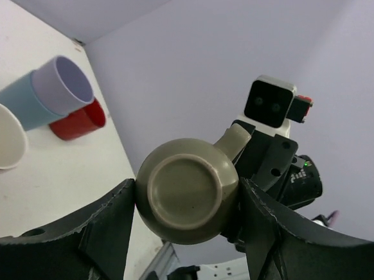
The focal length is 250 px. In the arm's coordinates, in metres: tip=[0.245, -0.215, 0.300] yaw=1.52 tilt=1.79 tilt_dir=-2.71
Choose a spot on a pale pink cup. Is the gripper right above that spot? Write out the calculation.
Pale pink cup: at (0, 144)
Going straight down, the gripper lands at: (187, 197)
Error right in the picture ≈ -0.088 m
Error up in the picture ≈ 0.142 m
Picture right, in the arm's axes = (cos(yaw), sin(yaw)) = (cos(1.52), sin(1.52)) = (0.051, 0.999)
Picture up, in the arm's axes = (-sin(yaw), cos(yaw)) = (-0.999, 0.051)
Move = error right × picture right + error up × picture up = -0.088 × (0.051, 0.999) + 0.142 × (-0.999, 0.051) = (-0.146, -0.081) m
Target = tip + move = (0.245, -0.215) + (-0.146, -0.081) = (0.099, -0.296) m
Distance to move = √((-0.146)² + (-0.081)²) = 0.167 m
Lined up (within 0.02 m)? 0.167 ≥ 0.02, so no
